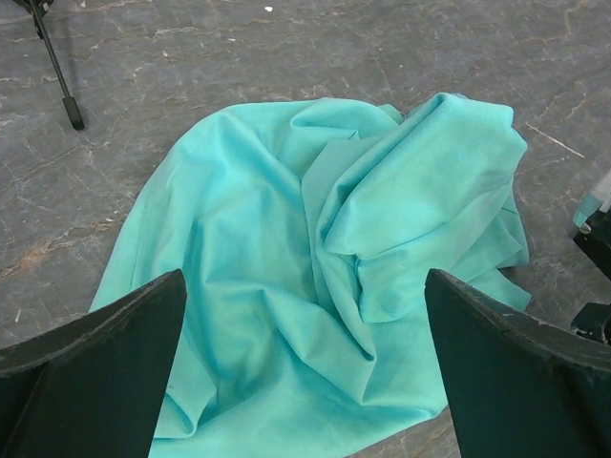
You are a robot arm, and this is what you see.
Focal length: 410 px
Estimate the real-world distance between the point at (313, 173) and the point at (404, 438). In centimetres, please. Approx. 19cm.
Give me the depth of the point at (51, 70). In centimetres, please. Approx. 31cm.
What's the depth of the point at (552, 111) in this frame, in centimetres? Approx. 42cm.
What depth would a depth sensor at the camera report for the point at (62, 76), in centimetres? Approx. 30cm.
What's the straight distance from the point at (62, 76) over to the point at (594, 270), in centimetres? Approx. 46cm.
How much deeper does the point at (253, 55) sit in the image than the point at (404, 438), in centimetres? Approx. 9cm.
Work out whether the point at (313, 173) or the point at (594, 270) is the more distant one. The point at (594, 270).
